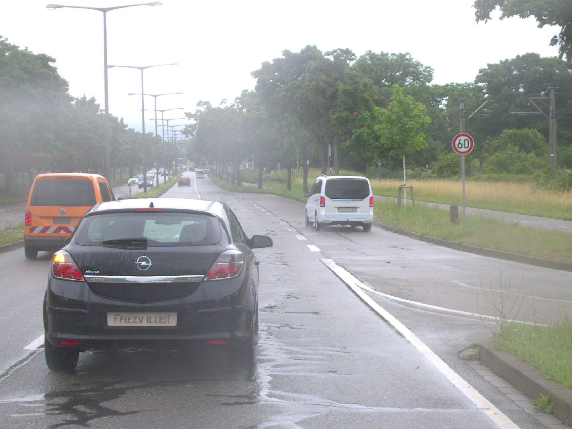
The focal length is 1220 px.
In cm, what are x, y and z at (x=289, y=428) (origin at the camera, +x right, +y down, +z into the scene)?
(2, 151, 868)

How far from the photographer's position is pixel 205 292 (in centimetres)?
889

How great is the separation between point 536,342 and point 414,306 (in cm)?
561

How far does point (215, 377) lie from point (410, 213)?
1373 inches

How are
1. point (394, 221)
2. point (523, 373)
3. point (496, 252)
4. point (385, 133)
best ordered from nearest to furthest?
point (523, 373)
point (496, 252)
point (394, 221)
point (385, 133)

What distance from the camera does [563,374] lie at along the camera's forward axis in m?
8.98

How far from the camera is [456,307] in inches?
620

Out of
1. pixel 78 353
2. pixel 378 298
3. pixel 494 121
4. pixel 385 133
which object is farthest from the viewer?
pixel 385 133

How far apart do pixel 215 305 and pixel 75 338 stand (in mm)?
1025

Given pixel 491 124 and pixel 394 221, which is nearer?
pixel 491 124

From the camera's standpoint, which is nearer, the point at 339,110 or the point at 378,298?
the point at 378,298

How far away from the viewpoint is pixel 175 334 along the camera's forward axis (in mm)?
8660

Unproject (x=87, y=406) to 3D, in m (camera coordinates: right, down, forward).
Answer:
(-1.41, 1.36, 8.70)

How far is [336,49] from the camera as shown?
2879 inches

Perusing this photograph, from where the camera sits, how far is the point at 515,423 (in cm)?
801

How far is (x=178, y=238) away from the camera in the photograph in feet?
29.3

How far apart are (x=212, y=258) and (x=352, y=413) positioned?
157cm

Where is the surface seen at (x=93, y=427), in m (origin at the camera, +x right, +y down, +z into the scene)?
(-1.38, 1.52, 8.80)

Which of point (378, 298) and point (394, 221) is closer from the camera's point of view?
point (378, 298)

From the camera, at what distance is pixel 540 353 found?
390 inches

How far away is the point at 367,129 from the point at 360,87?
2.51 meters

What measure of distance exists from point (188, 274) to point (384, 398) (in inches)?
66.8

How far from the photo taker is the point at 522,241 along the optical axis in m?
29.7
